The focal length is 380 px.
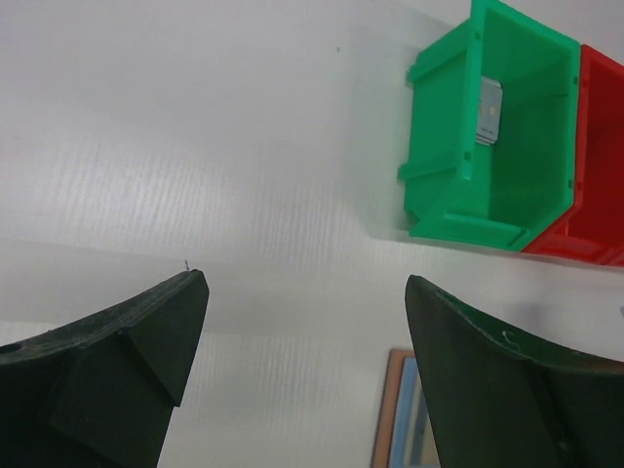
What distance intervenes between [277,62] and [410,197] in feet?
0.502

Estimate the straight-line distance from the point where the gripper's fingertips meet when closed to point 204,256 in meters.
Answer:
0.139

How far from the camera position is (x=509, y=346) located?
0.254 ft

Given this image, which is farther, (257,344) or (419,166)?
(419,166)

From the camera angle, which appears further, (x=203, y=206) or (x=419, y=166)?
(x=419, y=166)

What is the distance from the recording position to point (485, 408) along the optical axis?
76 millimetres

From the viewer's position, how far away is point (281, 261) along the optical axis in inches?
11.41

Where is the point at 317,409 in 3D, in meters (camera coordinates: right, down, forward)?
(0.001, 0.134, 0.298)

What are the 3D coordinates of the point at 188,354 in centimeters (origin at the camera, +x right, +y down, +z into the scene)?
(-4.3, 4.0, 12.9)

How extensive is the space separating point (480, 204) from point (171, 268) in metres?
0.285

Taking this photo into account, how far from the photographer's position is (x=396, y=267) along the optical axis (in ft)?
1.086

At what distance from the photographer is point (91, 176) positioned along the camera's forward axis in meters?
0.242

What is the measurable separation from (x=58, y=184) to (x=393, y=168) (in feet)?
0.816

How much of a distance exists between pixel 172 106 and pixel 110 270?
0.118 meters

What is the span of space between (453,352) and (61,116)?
262 millimetres

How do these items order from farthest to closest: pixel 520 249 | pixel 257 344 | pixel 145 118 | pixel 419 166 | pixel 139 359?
pixel 520 249
pixel 419 166
pixel 257 344
pixel 145 118
pixel 139 359

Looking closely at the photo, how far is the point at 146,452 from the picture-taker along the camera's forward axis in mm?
99

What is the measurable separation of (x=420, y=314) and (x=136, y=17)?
10.54 inches

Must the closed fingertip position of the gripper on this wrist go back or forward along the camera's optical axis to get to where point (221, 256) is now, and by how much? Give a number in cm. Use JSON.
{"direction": "forward", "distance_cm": 12.3}

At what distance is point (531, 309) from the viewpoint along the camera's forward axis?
39.7 centimetres

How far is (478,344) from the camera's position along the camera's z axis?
0.081 metres

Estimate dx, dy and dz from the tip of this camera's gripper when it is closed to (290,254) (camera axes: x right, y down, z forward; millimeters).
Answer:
(-15, -3, 143)

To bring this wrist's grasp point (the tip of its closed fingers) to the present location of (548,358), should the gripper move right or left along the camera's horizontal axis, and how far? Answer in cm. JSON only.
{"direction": "right", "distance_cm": 4.7}

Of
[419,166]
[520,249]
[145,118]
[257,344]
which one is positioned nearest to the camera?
[145,118]

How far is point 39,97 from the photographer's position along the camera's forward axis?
9.13 inches

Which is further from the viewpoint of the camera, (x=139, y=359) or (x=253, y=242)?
(x=253, y=242)

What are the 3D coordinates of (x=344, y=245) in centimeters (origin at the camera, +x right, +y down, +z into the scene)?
(2.3, 0.6, 31.1)
